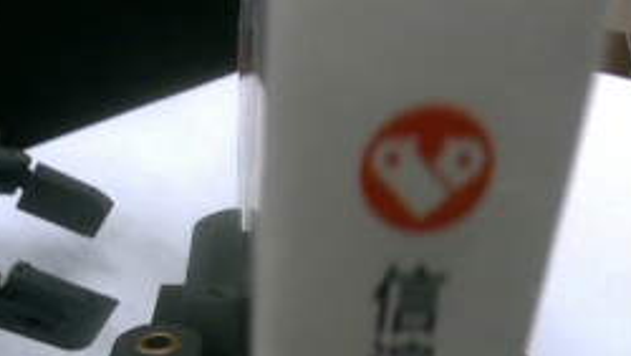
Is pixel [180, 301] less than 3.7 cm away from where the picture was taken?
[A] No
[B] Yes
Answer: [A] No
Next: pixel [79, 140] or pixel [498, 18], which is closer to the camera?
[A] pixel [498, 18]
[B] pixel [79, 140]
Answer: [A] pixel [498, 18]
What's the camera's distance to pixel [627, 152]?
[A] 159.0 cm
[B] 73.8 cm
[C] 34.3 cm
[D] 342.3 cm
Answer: [C] 34.3 cm
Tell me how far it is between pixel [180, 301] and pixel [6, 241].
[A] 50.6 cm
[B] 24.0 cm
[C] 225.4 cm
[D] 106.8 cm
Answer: [B] 24.0 cm
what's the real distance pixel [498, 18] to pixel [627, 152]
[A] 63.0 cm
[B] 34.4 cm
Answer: [B] 34.4 cm
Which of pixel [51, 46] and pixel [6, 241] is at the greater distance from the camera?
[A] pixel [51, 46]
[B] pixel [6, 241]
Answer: [A] pixel [51, 46]
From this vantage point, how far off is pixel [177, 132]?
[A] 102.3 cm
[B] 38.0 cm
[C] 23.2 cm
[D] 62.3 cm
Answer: [B] 38.0 cm
